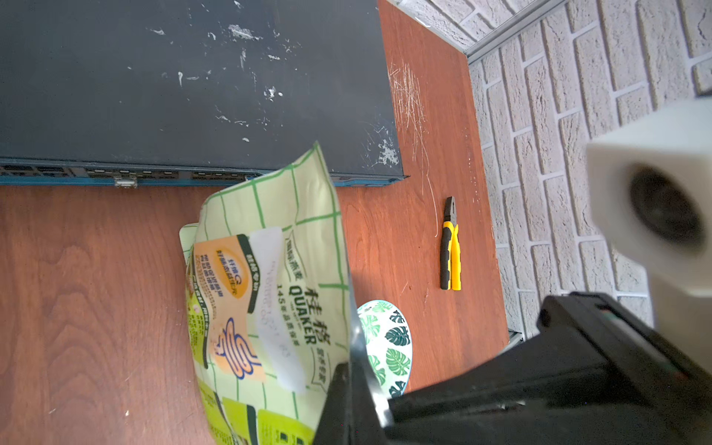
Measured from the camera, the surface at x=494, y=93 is 64.7 cm away.
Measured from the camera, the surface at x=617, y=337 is 9.0 cm away.
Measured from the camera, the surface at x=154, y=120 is 19.8 cm away.
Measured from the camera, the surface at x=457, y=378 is 9.9 cm away.
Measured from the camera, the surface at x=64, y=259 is 19.0 cm away.
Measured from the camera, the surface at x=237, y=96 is 23.7 cm away.
